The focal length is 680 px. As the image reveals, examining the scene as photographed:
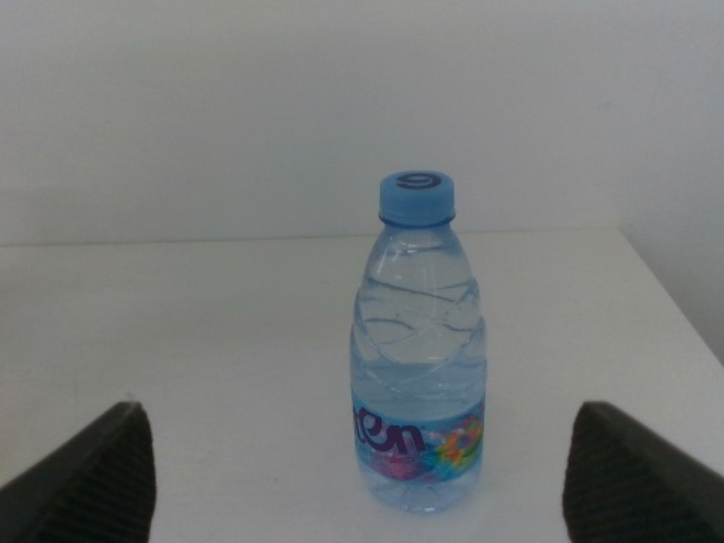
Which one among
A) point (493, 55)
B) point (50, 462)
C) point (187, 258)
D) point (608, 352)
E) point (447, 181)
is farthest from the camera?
point (187, 258)

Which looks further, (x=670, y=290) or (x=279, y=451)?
(x=670, y=290)

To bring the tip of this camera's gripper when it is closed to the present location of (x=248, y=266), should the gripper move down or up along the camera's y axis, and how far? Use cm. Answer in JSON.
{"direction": "up", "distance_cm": 3.7}

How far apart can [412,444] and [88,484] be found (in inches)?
9.28

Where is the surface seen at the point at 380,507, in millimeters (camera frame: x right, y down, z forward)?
(9, 117, 339)

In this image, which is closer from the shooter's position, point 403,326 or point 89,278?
point 403,326

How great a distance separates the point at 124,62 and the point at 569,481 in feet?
1.793

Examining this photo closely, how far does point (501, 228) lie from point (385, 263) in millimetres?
362

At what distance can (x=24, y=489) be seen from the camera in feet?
0.275

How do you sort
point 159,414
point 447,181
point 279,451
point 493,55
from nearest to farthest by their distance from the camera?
point 447,181
point 279,451
point 159,414
point 493,55

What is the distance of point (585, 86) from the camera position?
577mm

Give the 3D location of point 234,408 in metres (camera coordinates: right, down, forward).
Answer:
(-0.078, 0.084, 0.412)

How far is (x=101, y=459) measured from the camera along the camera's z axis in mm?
94

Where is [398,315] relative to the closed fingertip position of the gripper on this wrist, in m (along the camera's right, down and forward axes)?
(0.017, -0.013, 0.179)

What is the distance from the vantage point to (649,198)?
62.3 centimetres

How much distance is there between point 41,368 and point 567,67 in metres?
0.464

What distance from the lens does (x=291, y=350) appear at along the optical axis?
468mm

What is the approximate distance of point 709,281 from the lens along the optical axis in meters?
0.661

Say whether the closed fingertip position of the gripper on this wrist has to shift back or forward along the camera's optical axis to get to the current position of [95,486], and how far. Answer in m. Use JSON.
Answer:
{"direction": "back", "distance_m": 0.027}

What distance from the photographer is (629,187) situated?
0.619 meters

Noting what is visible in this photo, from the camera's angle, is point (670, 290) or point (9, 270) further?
point (670, 290)

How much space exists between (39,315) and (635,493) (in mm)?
514

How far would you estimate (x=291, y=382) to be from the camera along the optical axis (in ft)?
1.427

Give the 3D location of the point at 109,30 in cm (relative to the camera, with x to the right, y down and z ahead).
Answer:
(-20.8, -19.9, 55.3)

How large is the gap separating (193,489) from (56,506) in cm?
28.7

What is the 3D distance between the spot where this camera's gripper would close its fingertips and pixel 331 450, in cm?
26.7

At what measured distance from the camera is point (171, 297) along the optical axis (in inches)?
21.43
